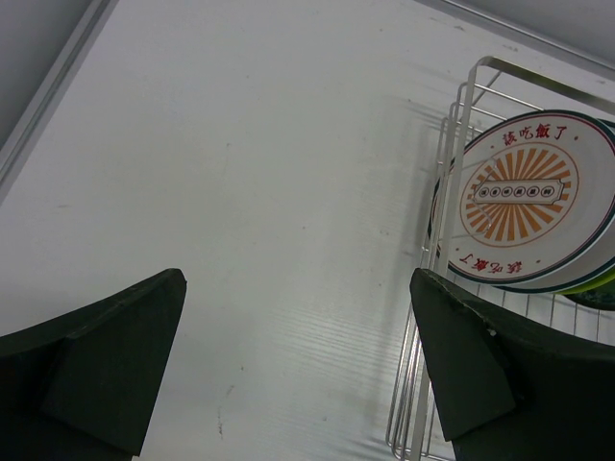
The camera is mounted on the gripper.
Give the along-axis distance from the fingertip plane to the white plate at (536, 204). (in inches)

5.8 inches.

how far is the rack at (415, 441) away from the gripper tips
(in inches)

8.9 inches.

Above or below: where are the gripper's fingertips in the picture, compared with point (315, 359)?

Above.

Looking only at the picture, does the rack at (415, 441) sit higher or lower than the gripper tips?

Lower.

